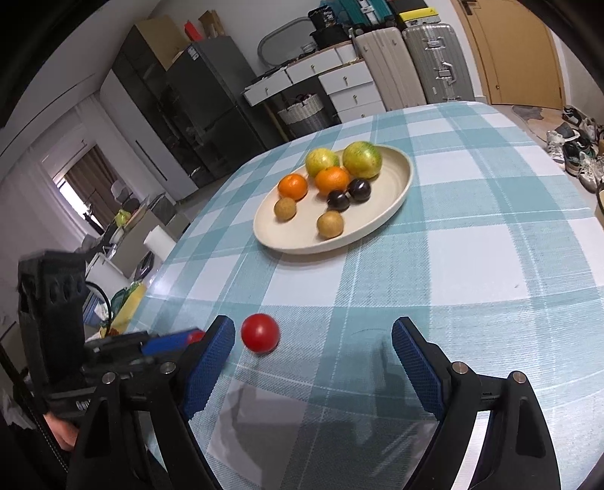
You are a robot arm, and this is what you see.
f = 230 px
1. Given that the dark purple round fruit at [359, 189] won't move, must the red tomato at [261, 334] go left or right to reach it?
right
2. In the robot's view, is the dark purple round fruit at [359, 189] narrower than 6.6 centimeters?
yes
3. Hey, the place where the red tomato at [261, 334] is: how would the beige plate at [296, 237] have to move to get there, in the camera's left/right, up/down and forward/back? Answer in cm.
left by 2.1 centimeters; down by 8.4 centimeters; back by 9.7 centimeters
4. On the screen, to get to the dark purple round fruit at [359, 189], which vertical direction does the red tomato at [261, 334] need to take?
up
